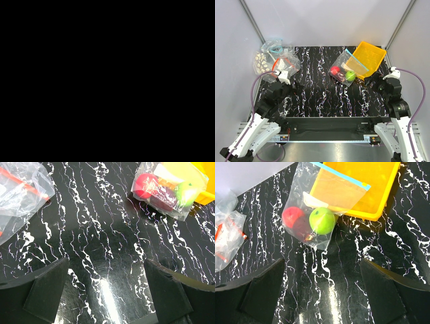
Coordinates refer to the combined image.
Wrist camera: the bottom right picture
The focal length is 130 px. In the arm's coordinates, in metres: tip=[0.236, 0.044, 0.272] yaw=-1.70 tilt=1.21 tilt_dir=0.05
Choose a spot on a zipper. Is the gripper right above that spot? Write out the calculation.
Zipper: pixel (342, 176)
Going straight down, the gripper lands at: (363, 275)
Offset right in the picture ≈ -0.020 m
Offset up in the picture ≈ 0.290 m
Picture right, in the arm's axes = (cos(yaw), sin(yaw)) = (cos(-1.70), sin(-1.70)) = (-0.129, -0.992)
Picture up, in the arm's axes = (-sin(yaw), cos(yaw)) = (0.992, -0.129)
Move = offset right × picture right + offset up × picture up = -0.020 × (-0.129, -0.992) + 0.290 × (0.992, -0.129) = (0.290, -0.018) m
Target = tip + move = (0.236, 0.044) + (0.290, -0.018) = (0.526, 0.026) m
Distance to move = √(0.290² + (-0.018)²) = 0.291 m
Lined up (within 0.02 m)? 0.291 ≥ 0.02, so no
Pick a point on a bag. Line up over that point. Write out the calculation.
Bag: pixel (315, 202)
Going straight down, the gripper lands at: (363, 275)
Offset right in the picture ≈ -0.118 m
Offset up in the picture ≈ 0.231 m
Picture right, in the arm's axes = (cos(yaw), sin(yaw)) = (cos(-1.70), sin(-1.70)) = (-0.129, -0.992)
Picture up, in the arm's axes = (-sin(yaw), cos(yaw)) = (0.992, -0.129)
Move = offset right × picture right + offset up × picture up = -0.118 × (-0.129, -0.992) + 0.231 × (0.992, -0.129) = (0.244, 0.087) m
Target = tip + move = (0.236, 0.044) + (0.244, 0.087) = (0.480, 0.131) m
Distance to move = √(0.244² + 0.087²) = 0.259 m
Lined up already (within 0.02 m)? 0.259 ≥ 0.02, so no
